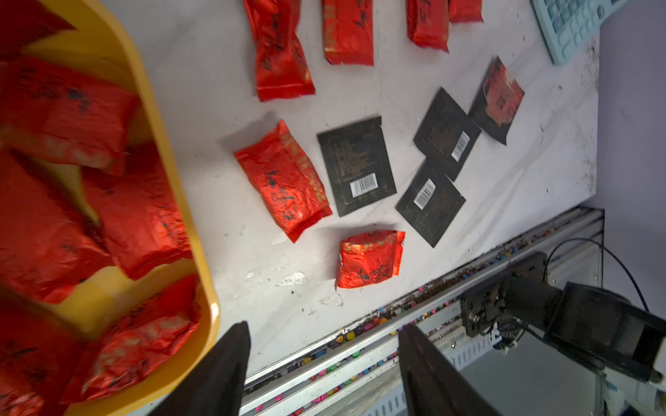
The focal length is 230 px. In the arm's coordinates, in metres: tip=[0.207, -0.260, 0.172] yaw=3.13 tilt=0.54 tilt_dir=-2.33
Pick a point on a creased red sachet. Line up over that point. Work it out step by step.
Creased red sachet: pixel (151, 332)
Spot straight below the gripper: (270, 245)
Gap right in the picture ≈ -0.093 m
Gap up in the picture ≈ -0.042 m
Picture right, in the arm's axes = (cos(yaw), sin(yaw)) = (cos(3.13), sin(3.13)) = (-1.000, 0.012)
Picture up, in the arm's axes = (-sin(yaw), cos(yaw)) = (-0.012, -1.000)
Move = gap right × picture right + gap up × picture up = -0.093 × (-1.000, 0.012) + (-0.042) × (-0.012, -1.000) = (0.094, 0.041) m
Target = tip + move = (0.207, -0.260) + (0.094, 0.041) = (0.301, -0.219) m
Distance to move = √(0.094² + 0.041²) = 0.103 m
Lined up before moving (within 0.02 m)? 0.103 ≥ 0.02, so no
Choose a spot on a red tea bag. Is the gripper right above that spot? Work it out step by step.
Red tea bag: pixel (348, 15)
Spot straight below the gripper: (270, 245)
Gap right in the picture ≈ 0.078 m
Gap up in the picture ≈ 0.213 m
Picture right, in the arm's axes = (cos(yaw), sin(yaw)) = (cos(3.13), sin(3.13)) = (-1.000, 0.012)
Picture up, in the arm's axes = (-sin(yaw), cos(yaw)) = (-0.012, -1.000)
Move = gap right × picture right + gap up × picture up = 0.078 × (-1.000, 0.012) + 0.213 × (-0.012, -1.000) = (-0.081, -0.212) m
Target = tip + move = (0.207, -0.260) + (-0.081, -0.212) = (0.126, -0.472) m
Distance to move = √((-0.081)² + (-0.212)²) = 0.227 m
Lined up (within 0.02 m)? 0.227 ≥ 0.02, so no
